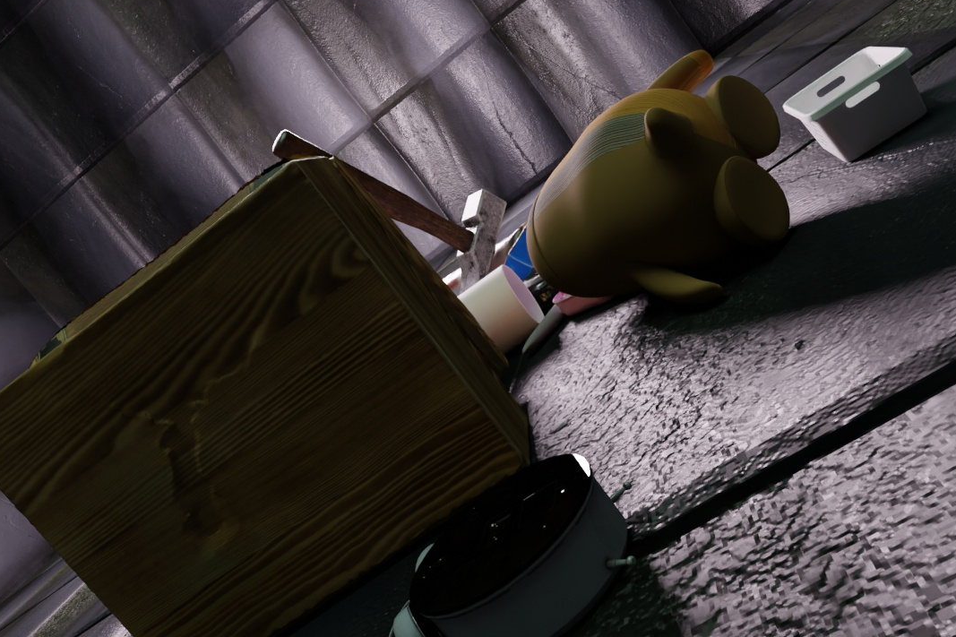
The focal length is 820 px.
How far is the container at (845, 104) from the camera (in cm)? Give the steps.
Edge pixels: (802, 124), (911, 52)
Actual size ≈ 10.1 cm
Size in the image = √((911 - 802)² + (124 - 52)²) = 131 px
Depth = focal length × actual size / size in the image = 820 × 10.1 / 131 = 63.2 cm
